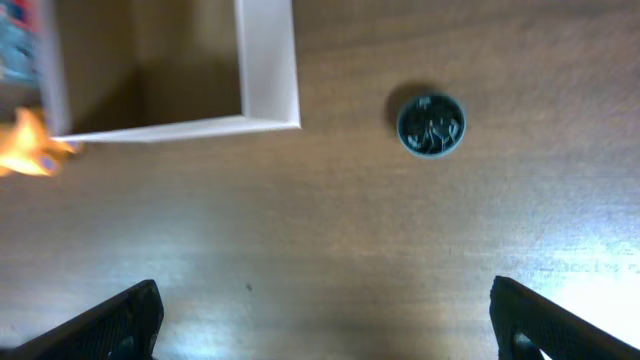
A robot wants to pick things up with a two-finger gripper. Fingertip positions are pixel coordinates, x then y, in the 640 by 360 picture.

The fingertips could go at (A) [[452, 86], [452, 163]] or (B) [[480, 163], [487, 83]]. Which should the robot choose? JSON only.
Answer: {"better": "A", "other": "misses"}

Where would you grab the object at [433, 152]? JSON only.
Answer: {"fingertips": [[395, 99], [464, 155]]}

